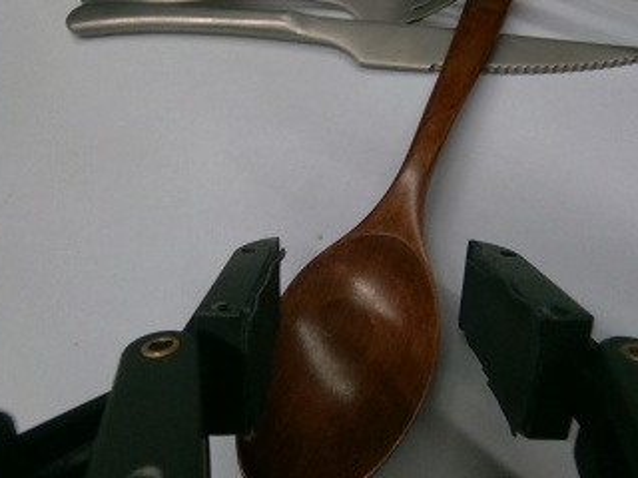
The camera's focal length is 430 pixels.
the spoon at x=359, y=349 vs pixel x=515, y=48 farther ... Pixel x=515, y=48.
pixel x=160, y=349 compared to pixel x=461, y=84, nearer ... Pixel x=160, y=349.
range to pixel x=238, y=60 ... 168 millimetres.
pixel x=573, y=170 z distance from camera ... 123 millimetres.
